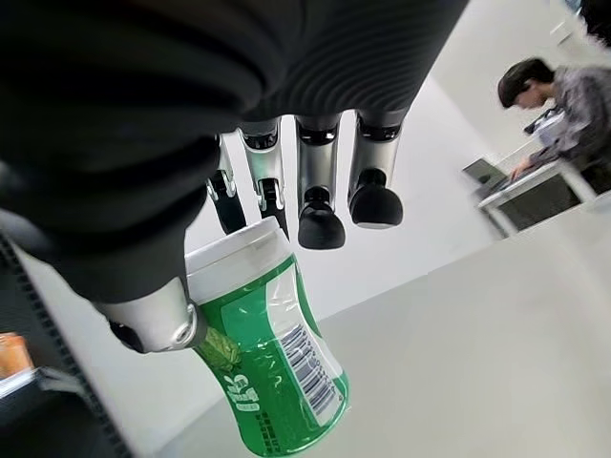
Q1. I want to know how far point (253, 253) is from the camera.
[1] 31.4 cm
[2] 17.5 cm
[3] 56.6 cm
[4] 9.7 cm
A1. 4

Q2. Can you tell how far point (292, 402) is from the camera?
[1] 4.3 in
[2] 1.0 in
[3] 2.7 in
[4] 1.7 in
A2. 1

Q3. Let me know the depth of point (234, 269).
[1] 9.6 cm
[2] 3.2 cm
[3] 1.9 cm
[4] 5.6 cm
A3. 1

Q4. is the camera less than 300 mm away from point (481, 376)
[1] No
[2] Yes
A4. 2

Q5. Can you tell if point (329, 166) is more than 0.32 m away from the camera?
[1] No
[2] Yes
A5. 1

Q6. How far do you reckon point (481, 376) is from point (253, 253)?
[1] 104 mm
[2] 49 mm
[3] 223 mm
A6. 3

